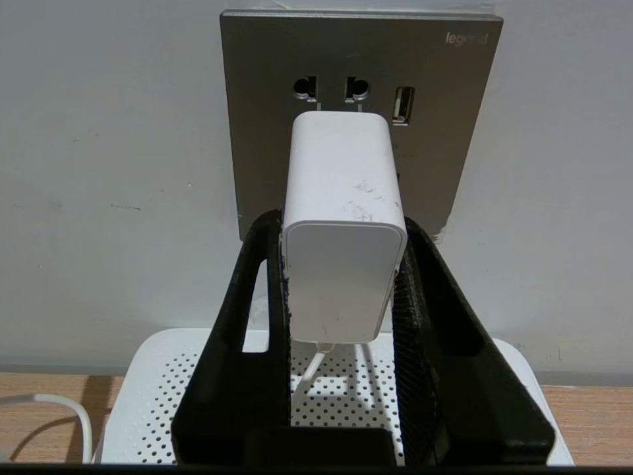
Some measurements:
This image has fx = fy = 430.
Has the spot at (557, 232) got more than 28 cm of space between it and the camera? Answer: no
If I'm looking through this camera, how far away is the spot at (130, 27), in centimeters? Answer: 13.6 cm
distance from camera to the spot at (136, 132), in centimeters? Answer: 15.8 cm
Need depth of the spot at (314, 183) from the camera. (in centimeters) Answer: 10.9 cm
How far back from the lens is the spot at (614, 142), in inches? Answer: 6.4 in
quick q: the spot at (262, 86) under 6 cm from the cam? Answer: no
